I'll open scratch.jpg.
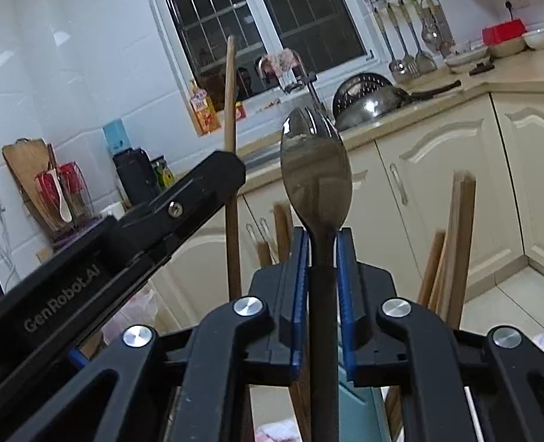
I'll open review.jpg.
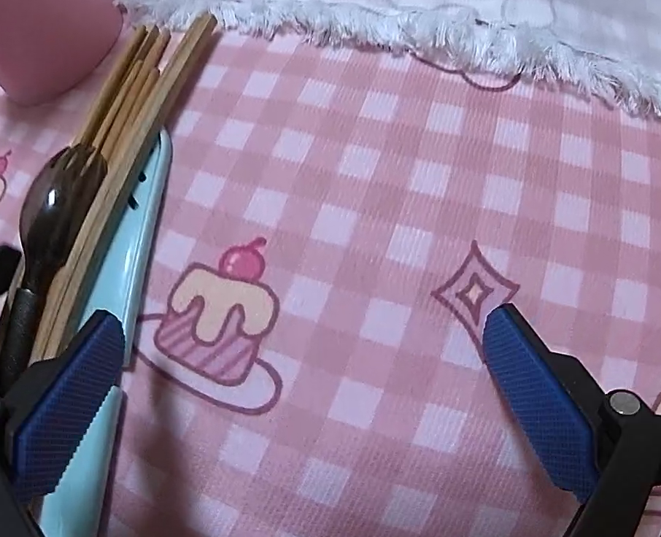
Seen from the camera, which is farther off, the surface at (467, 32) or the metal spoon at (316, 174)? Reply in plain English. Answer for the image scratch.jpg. The more distant is the surface at (467, 32).
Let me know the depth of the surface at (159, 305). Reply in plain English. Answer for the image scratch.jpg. Somewhere near 1.2 meters.
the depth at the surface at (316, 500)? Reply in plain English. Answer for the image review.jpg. The depth is 0.1 meters.
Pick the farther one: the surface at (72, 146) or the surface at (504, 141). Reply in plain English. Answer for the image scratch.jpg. My answer is the surface at (72, 146).
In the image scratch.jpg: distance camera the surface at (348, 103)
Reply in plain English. I'd estimate 1.3 meters.
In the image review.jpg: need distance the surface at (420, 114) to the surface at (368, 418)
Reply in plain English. I get 0.1 meters.
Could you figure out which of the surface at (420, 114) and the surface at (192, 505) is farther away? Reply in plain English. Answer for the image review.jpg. That would be the surface at (420, 114).
